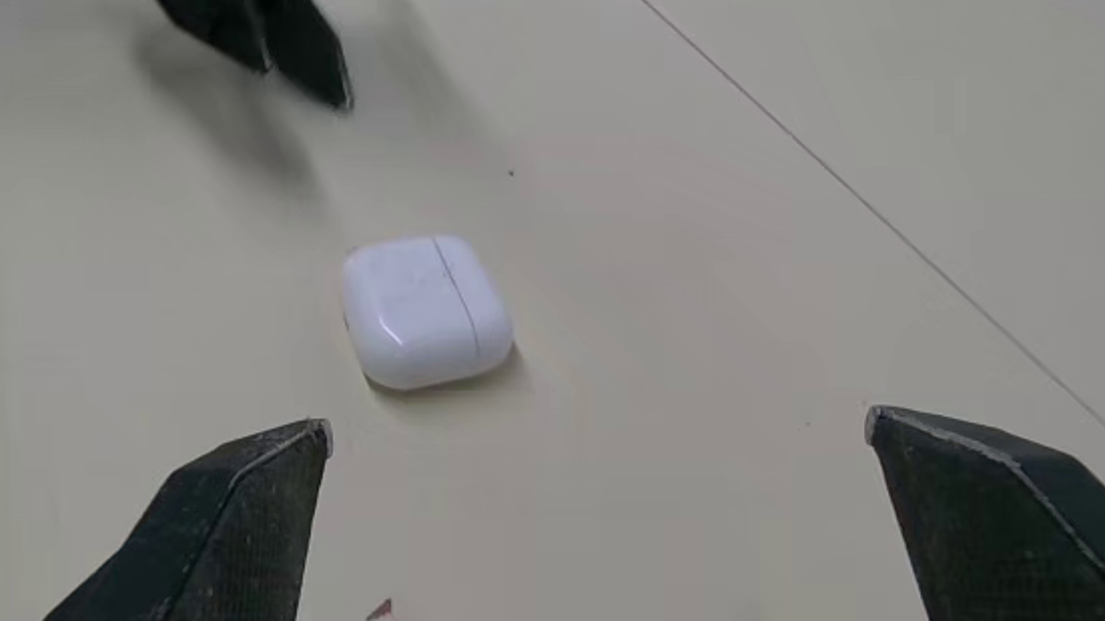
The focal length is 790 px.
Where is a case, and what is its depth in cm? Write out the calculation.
Pixel: (424, 309)
Edge pixels: (347, 330), (497, 292)
Span in the image = √((497 − 347)² + (330 − 292)²) = 155 px
True span ≈ 4.5 cm
Depth = focal length × true span ÷ span in the image = 790 × 4.5 ÷ 155 = 22.9 cm
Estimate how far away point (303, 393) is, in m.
0.234
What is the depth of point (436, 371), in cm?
22.4
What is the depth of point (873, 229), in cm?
32.7
